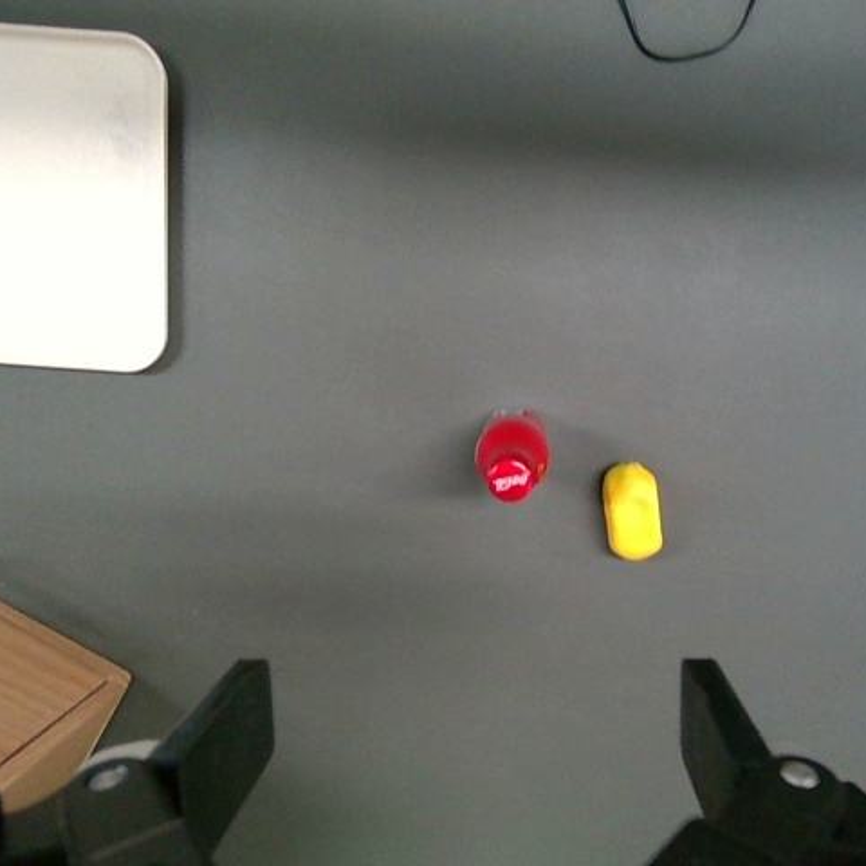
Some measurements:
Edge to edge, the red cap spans 2.7 cm.
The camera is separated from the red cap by 40.9 cm.
